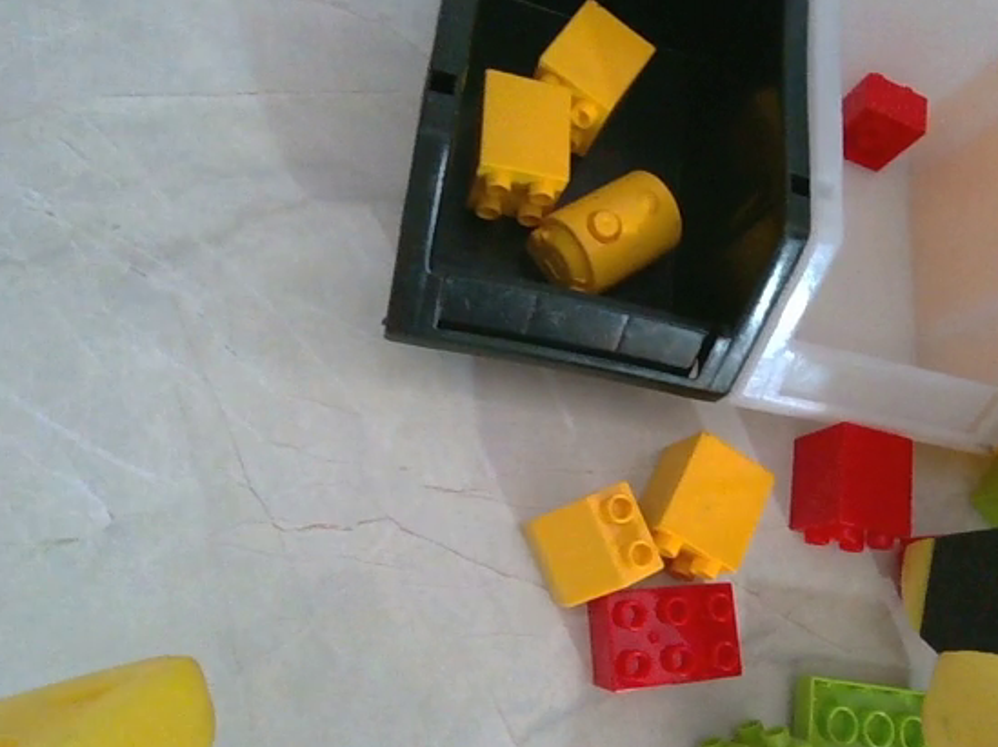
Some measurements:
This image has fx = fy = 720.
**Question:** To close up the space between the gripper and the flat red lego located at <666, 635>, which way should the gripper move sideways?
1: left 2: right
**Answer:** 2

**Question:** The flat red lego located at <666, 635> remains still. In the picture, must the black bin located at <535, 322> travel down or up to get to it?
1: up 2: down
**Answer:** 2

